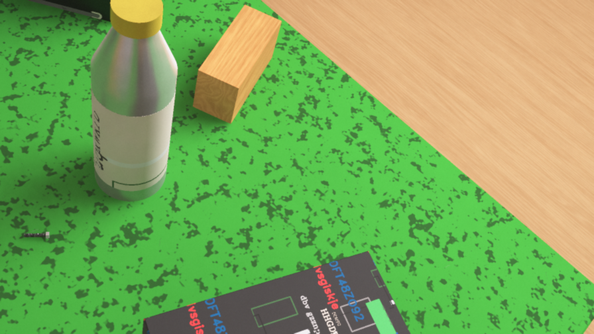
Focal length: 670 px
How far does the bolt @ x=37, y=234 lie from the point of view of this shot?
47.9 cm
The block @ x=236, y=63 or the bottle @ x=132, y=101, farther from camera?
the block
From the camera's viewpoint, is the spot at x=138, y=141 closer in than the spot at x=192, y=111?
yes
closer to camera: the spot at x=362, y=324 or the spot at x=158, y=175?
the spot at x=362, y=324
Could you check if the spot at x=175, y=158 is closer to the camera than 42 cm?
no
